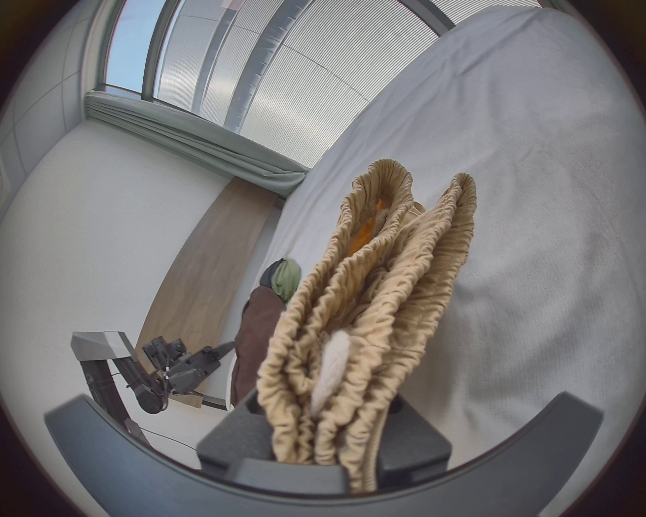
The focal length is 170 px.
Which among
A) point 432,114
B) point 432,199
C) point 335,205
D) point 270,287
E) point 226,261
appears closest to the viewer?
point 432,199

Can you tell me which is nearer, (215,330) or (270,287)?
(270,287)

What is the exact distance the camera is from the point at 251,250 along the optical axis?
1.070 m

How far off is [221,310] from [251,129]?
1.187 m

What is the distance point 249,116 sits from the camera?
0.918 meters

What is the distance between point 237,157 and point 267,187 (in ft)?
1.021

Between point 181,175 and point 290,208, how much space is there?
94.7cm

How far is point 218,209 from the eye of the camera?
104.8cm

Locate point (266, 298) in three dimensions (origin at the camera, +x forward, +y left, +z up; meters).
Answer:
(0.499, 0.165, -0.119)

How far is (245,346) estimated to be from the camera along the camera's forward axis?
439mm

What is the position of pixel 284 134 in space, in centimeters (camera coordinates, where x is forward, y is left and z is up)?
(102.8, 26.0, 85.2)

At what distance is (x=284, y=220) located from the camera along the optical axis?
3.249 feet

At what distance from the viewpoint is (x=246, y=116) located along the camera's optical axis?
91.3cm

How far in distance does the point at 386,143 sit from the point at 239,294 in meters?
0.965

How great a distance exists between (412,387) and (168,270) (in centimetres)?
113.0

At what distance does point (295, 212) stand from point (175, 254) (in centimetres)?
74.0

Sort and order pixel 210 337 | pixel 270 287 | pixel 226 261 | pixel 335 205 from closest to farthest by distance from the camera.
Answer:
pixel 335 205, pixel 270 287, pixel 210 337, pixel 226 261

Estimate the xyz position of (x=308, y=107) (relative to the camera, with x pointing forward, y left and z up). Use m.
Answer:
(0.878, 0.088, 0.948)

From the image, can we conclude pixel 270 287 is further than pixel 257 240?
No

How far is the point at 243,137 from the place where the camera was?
96.9 cm

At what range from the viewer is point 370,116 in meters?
0.573

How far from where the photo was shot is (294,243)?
0.624 m

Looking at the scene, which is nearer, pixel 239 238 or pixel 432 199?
pixel 432 199
